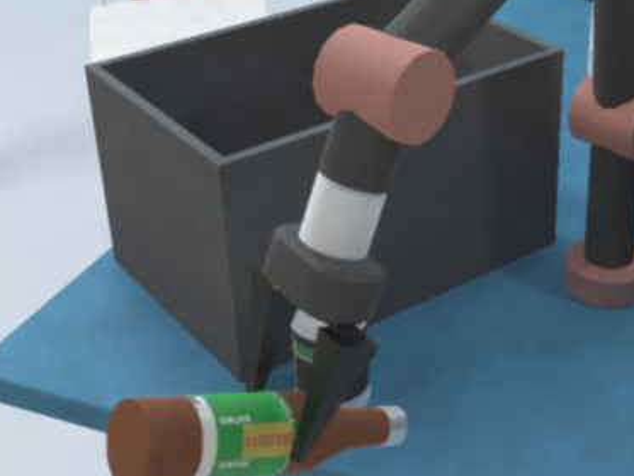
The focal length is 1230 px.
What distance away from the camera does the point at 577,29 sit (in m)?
1.77

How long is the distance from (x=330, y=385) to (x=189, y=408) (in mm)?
96

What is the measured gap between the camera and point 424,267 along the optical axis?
1179 mm

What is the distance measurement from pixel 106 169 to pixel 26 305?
168.9 centimetres

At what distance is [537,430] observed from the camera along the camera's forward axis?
1.03 metres

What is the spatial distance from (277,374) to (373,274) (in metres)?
0.31

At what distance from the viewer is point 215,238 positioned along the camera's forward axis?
1.05 metres

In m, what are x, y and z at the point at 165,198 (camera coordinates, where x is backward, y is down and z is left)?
(-1.116, -0.036, 0.135)

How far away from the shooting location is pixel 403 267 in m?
1.16

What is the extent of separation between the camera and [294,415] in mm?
881

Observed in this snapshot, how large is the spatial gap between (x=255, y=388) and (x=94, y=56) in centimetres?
208.6

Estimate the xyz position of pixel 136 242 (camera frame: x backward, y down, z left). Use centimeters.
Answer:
(-122.0, 0.4, 17.5)

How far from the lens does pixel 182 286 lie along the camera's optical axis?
45.37 inches

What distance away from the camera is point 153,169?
1117 mm

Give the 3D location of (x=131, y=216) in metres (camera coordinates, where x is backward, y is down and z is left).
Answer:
(-1.209, -0.021, 0.179)

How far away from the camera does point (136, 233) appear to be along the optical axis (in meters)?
1.21
